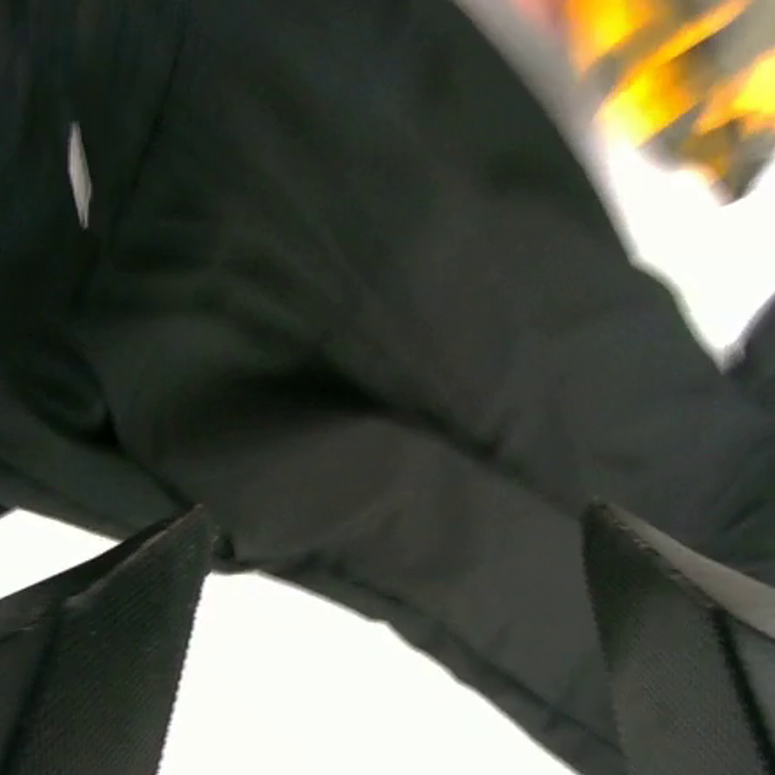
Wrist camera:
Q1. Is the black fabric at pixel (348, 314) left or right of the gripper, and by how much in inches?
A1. 0.7 inches to the left

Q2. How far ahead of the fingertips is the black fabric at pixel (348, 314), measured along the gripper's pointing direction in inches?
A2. 5.4 inches

